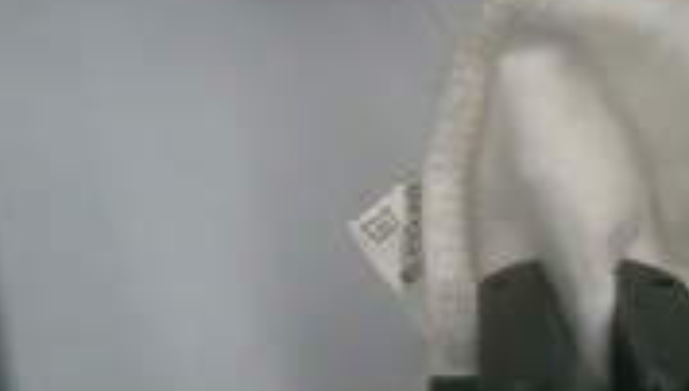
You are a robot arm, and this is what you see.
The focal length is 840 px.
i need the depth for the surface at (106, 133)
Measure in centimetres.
Roughly 20 cm from the viewpoint.
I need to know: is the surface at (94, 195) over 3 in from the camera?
Yes.
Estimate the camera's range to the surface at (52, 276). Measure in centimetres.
Roughly 18 cm from the viewpoint.
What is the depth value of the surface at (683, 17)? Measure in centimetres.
The surface at (683, 17) sits about 14 cm away.
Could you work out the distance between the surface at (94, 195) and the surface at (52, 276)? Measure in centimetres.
Just about 2 cm.
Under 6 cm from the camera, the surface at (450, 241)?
No.
